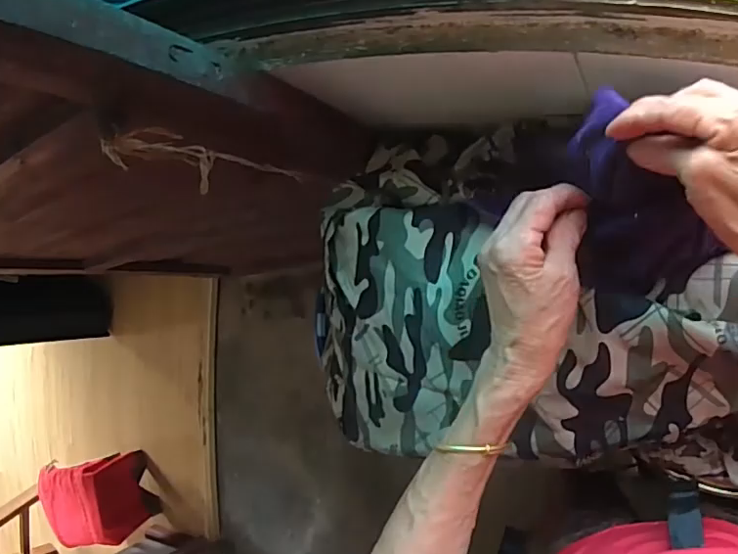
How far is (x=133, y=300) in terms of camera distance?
1.771 metres

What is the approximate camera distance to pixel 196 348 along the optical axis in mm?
1682

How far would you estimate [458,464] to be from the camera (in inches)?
14.74

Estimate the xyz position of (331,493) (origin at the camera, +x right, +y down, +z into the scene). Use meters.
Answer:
(-0.116, 0.546, 1.498)

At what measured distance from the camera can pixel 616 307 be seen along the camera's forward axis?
39.3cm

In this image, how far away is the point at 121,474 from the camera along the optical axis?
162.9 cm

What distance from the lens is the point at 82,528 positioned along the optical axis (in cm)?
152.5

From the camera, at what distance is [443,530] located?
370mm

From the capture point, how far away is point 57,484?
1.603m

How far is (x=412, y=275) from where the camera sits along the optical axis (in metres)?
0.513
